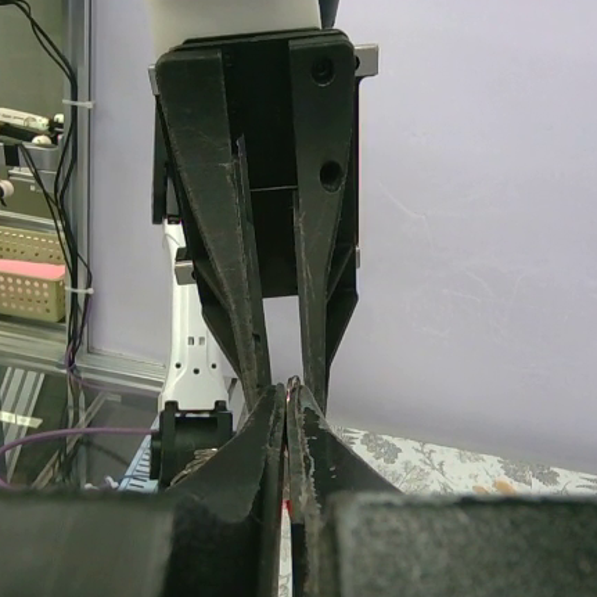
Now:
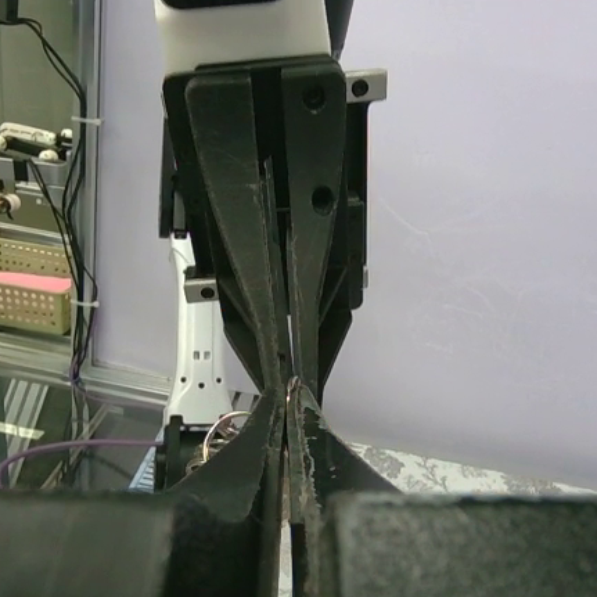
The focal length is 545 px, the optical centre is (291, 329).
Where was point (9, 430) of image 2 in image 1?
[5, 418]
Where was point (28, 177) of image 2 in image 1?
[19, 162]
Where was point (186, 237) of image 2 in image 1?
[178, 222]
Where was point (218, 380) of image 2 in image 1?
[213, 365]
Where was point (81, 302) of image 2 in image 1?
[75, 289]
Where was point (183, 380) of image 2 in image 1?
[178, 366]
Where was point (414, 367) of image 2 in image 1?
[412, 353]
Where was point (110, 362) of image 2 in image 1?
[105, 349]
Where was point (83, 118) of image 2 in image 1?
[74, 101]
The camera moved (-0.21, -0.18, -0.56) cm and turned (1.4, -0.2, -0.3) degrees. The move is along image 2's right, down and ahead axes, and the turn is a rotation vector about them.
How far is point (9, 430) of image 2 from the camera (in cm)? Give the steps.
Same point in image 1: (5, 418)
Lens distortion: small
Corrected for the turn = (5, 418) rotated by (-1.4, 0.2, 0.3) degrees = (6, 430)
Parallax in x = 6 - 9 = -3 px, too small to triangulate
Estimated depth ~ 70.9 cm
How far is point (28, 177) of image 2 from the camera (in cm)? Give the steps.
Same point in image 1: (19, 162)
Lens distortion: small
Corrected for the turn = (19, 162) rotated by (-1.4, 0.2, 0.3) degrees = (24, 175)
Parallax in x = 24 - 28 = -4 px, too small to triangulate
Estimated depth ~ 73.2 cm
